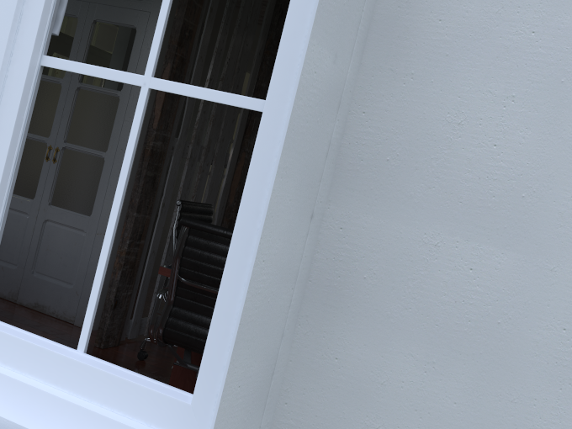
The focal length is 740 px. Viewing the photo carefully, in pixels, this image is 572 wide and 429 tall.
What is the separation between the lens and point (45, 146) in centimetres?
532

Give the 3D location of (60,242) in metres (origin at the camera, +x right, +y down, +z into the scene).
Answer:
(-1.56, 0.19, 5.21)

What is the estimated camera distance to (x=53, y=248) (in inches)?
206

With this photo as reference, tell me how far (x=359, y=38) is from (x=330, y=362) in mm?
609

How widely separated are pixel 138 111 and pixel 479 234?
2.31ft

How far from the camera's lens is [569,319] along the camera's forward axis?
49.2 inches

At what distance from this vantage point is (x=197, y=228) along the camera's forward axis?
3.29 meters

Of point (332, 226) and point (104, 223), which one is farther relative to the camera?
point (104, 223)

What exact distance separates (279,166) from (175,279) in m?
2.30

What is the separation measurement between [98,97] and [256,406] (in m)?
4.18

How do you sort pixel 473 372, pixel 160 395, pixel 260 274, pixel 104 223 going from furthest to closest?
pixel 104 223
pixel 160 395
pixel 473 372
pixel 260 274

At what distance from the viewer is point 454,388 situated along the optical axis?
132 cm

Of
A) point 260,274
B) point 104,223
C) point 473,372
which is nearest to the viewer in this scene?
point 260,274

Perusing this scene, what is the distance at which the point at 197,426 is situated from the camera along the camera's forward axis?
137cm

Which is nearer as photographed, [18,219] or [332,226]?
[332,226]

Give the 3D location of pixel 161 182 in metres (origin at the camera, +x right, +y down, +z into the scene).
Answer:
(-0.81, -0.21, 4.92)

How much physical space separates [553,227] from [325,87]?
1.52ft

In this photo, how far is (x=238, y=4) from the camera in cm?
781

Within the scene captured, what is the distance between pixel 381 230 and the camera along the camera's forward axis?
138 centimetres

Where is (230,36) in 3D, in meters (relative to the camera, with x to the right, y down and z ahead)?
(-0.61, -1.93, 8.05)

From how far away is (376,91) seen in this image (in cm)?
140

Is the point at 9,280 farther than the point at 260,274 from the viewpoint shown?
Yes

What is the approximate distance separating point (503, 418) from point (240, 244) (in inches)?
21.6
